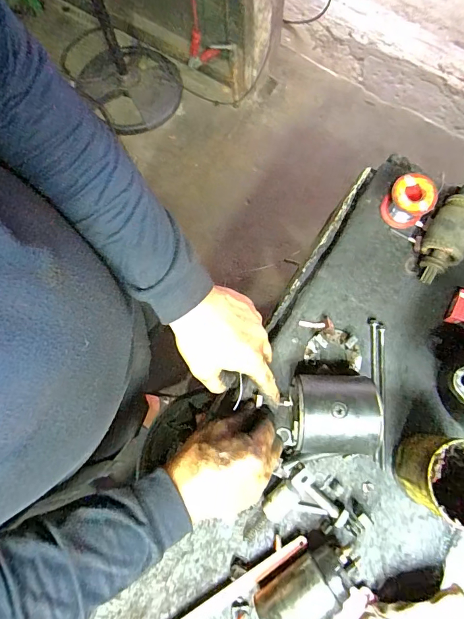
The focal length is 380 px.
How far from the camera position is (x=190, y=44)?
1196 mm

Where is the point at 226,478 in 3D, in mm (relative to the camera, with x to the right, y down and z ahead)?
(-4, 160, 375)

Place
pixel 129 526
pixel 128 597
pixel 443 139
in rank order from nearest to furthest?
1. pixel 129 526
2. pixel 128 597
3. pixel 443 139

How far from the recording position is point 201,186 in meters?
1.307

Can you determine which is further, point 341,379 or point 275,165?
point 275,165

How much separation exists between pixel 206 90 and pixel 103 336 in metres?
1.304

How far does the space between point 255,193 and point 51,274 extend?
1.144 meters

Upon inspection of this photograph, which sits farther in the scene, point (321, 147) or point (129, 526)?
point (321, 147)

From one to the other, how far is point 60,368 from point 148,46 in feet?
4.685

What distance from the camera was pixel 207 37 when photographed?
1131 mm

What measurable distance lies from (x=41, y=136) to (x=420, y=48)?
7.692 feet

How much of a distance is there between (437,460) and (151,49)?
1502 mm

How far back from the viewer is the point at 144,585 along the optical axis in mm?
427

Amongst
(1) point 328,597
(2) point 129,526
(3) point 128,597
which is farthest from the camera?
(3) point 128,597

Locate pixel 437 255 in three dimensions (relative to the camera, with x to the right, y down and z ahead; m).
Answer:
(0.254, -0.067, 0.447)

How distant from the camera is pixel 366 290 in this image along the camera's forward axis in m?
0.485

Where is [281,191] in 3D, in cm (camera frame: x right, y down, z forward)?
(17.7, -42.5, 131.0)

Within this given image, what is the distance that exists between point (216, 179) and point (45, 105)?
1.098 m

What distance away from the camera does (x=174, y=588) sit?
425 mm

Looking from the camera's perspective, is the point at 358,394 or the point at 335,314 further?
the point at 335,314

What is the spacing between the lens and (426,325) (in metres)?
0.462

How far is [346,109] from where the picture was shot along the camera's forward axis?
1314 millimetres

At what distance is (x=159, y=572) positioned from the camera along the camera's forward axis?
42.9 cm
